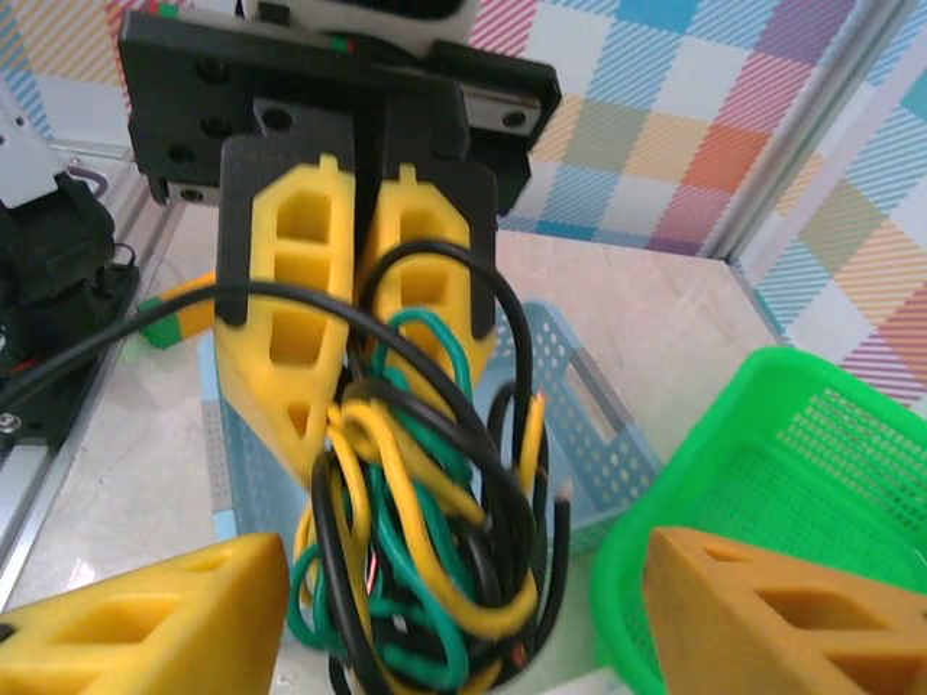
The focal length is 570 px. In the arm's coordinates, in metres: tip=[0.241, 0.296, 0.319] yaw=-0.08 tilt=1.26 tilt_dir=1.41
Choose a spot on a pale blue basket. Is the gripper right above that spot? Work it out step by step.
Pale blue basket: pixel (600, 449)
Spot straight below the gripper: (465, 564)
Error right in the picture ≈ 0.181 m
Error up in the picture ≈ 0.229 m
Picture right, in the arm's axes = (cos(yaw), sin(yaw)) = (cos(-0.08), sin(-0.08)) = (0.997, -0.080)
Picture up, in the arm's axes = (-sin(yaw), cos(yaw)) = (0.080, 0.997)
Move = error right × picture right + error up × picture up = 0.181 × (0.997, -0.080) + 0.229 × (0.080, 0.997) = (0.199, 0.214) m
Goal = tip + move = (0.241, 0.296) + (0.199, 0.214) = (0.440, 0.510) m
Length of the move = √(0.199² + 0.214²) = 0.292 m
Lined up (within 0.02 m)? 0.292 ≥ 0.02, so no
